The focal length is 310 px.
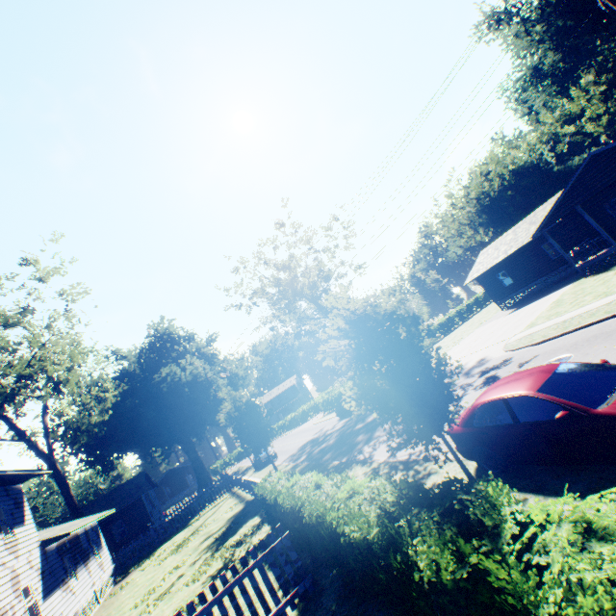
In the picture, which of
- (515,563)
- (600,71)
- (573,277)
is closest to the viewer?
(515,563)

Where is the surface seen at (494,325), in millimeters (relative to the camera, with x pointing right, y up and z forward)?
(16374, -1565, 27078)

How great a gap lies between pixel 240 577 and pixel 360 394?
15.6ft

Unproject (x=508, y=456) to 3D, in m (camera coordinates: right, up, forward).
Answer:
(4.25, -3.15, 6.53)

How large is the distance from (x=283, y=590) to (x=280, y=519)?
344 cm

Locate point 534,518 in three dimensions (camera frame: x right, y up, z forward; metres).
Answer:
(2.21, -2.05, 3.00)

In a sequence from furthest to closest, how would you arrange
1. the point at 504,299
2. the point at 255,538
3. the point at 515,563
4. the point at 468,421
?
the point at 504,299, the point at 255,538, the point at 468,421, the point at 515,563

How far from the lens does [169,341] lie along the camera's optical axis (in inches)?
2072

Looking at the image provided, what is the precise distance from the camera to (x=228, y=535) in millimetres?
16016

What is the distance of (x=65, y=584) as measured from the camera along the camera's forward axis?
16.2 metres

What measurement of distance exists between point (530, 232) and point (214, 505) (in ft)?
126

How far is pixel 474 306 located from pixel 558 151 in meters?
28.6

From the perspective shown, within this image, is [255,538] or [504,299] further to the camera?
[504,299]

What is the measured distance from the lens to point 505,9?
3734cm

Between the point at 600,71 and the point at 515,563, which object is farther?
the point at 600,71

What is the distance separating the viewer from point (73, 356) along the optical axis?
2488 centimetres

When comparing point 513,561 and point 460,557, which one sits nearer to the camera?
point 513,561

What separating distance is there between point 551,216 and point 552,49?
2787cm

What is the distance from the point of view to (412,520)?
3994 mm

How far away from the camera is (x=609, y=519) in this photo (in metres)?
2.47

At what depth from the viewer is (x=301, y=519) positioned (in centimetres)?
809

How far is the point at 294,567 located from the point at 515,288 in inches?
1261

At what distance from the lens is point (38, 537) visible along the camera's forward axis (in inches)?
622
